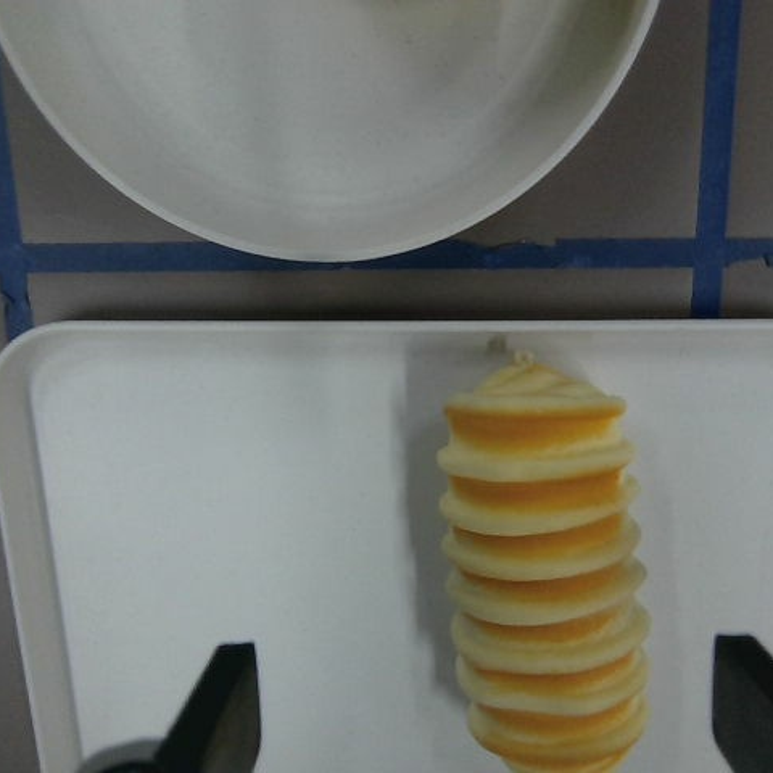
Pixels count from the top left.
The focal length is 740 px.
The horizontal direction the white tray at (x=231, y=485) must move in the image to reach the bread at (x=538, y=564) is right.
Gripper direction (vertical, image) to get away from the white tray at (x=231, y=485): down.
